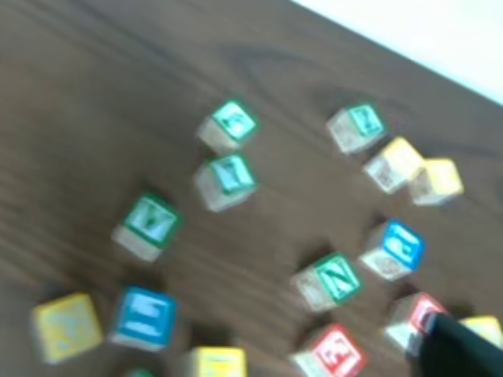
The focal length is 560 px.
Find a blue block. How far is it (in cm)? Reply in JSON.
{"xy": [149, 309], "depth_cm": 34.1}
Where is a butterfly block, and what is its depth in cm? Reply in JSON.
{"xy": [331, 360], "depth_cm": 36.2}
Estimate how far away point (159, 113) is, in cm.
44.4
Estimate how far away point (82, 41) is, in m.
0.453
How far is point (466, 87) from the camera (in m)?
0.573
